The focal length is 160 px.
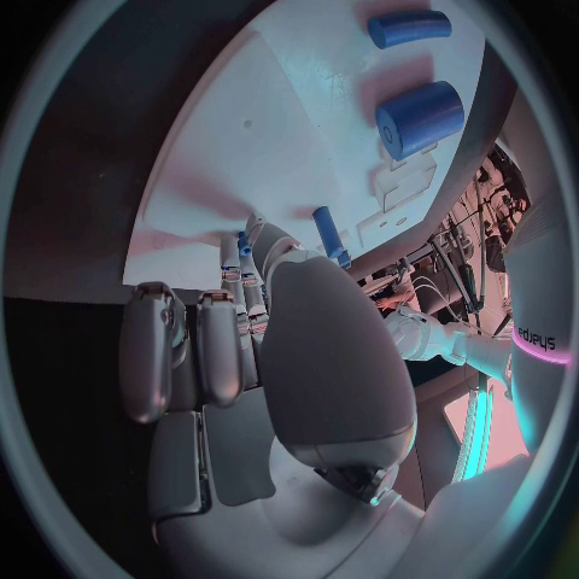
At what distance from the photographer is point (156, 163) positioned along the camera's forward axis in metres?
0.067

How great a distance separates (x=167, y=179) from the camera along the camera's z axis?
7.3 cm

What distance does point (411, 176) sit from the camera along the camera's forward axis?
117 millimetres

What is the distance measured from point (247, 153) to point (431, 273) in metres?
1.752

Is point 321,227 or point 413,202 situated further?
point 413,202

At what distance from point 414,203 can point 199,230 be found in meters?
0.286

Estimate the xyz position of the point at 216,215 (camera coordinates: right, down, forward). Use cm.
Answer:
(-5.3, -4.5, 11.5)

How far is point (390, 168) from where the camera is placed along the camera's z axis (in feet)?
0.366

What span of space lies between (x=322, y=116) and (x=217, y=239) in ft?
0.374

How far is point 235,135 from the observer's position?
0.071 m

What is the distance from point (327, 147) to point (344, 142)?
0.55 inches

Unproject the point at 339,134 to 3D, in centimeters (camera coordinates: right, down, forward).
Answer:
(3.8, -8.5, 8.9)

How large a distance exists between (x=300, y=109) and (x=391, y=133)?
5.9 centimetres

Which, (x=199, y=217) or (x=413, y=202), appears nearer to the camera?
(x=199, y=217)

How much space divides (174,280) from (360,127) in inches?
9.31

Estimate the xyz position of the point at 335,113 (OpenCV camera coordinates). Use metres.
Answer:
(0.032, -0.087, 0.076)

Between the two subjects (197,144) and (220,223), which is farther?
(220,223)

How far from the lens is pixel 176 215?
0.098 meters

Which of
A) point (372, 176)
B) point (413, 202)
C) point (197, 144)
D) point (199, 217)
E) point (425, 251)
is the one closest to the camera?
point (197, 144)

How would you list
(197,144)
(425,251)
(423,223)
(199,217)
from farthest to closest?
(425,251) → (423,223) → (199,217) → (197,144)

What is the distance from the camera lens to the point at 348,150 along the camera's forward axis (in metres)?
0.102

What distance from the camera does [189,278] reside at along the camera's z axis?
0.194 metres

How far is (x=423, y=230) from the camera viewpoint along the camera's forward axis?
1.199ft
